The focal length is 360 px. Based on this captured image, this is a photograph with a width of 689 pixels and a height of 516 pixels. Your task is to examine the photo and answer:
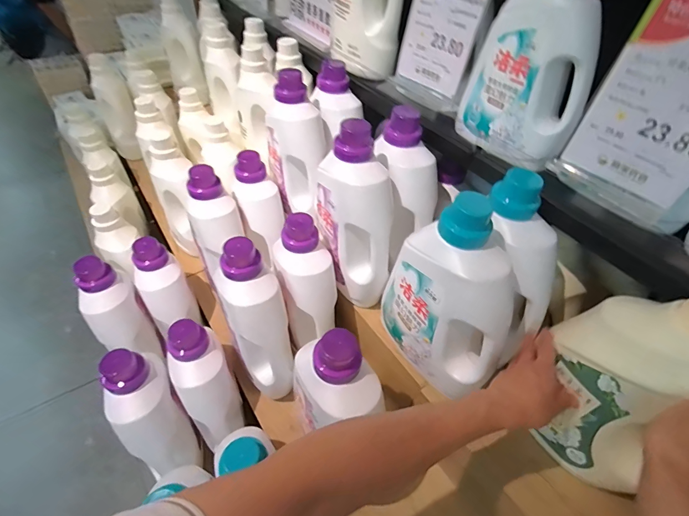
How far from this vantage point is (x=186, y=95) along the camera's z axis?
1026 mm

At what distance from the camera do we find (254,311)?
597 mm

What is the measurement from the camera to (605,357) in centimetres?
43.1

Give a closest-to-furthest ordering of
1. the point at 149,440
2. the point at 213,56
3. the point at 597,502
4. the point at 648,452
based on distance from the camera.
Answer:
1. the point at 648,452
2. the point at 597,502
3. the point at 149,440
4. the point at 213,56

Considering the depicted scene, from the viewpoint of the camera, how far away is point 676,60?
1.305 ft

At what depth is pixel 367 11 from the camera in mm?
736

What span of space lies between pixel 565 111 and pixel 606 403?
1.297 ft

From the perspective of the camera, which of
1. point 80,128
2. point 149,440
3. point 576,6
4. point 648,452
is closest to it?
point 648,452

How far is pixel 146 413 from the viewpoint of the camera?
0.583m

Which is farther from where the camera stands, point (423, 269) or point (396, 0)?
point (396, 0)

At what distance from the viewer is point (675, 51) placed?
397 millimetres

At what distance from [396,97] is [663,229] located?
55.9 cm

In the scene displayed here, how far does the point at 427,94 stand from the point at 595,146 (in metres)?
0.315

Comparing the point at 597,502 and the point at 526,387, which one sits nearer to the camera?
the point at 526,387

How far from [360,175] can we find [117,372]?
1.658 feet

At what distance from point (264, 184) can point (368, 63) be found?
0.349 meters

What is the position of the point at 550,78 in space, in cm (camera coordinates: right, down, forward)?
(28.5, -24.9, 49.6)

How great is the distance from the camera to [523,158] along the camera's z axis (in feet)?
1.860

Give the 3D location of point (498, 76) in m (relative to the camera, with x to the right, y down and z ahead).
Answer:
(0.234, -0.277, 0.547)

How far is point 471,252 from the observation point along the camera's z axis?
468 millimetres

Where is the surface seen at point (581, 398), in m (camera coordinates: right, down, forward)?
(0.312, 0.186, 0.473)

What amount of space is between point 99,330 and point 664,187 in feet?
3.160

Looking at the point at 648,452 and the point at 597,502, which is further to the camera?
the point at 597,502
